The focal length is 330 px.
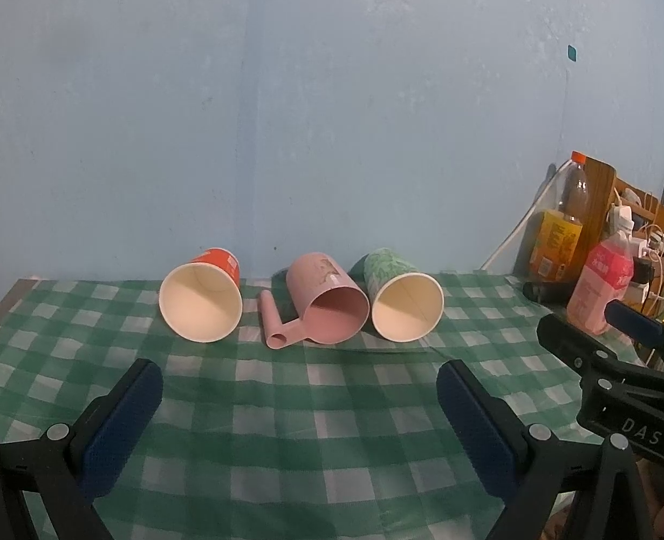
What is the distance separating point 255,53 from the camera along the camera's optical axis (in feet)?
1.06

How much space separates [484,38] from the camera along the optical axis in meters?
0.38

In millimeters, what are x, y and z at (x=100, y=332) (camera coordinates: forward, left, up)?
(301, 257, -73)

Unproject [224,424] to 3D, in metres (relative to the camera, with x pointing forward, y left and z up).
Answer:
(0.242, 0.086, -0.129)

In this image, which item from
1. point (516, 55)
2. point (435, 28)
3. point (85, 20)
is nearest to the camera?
point (85, 20)

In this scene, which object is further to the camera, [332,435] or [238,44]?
[238,44]

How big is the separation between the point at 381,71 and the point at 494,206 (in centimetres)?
30.1

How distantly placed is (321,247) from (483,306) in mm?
271

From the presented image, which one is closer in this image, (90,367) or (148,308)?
(90,367)

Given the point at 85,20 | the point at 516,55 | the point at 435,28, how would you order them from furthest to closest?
the point at 516,55, the point at 435,28, the point at 85,20

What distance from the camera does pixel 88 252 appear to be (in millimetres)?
373

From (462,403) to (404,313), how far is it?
0.34m

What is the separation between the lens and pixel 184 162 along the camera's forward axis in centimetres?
36.4

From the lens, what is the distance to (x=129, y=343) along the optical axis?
0.30 metres

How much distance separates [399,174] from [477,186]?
14.9cm

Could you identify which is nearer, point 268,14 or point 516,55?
point 268,14

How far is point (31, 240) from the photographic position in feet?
1.10

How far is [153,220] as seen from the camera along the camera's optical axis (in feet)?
1.26

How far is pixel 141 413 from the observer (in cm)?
8.1

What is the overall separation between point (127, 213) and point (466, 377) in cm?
42.7

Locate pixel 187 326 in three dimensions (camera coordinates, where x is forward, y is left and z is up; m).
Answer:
(0.330, 0.155, -0.062)

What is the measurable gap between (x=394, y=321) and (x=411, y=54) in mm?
356

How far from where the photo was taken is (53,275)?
0.37 meters
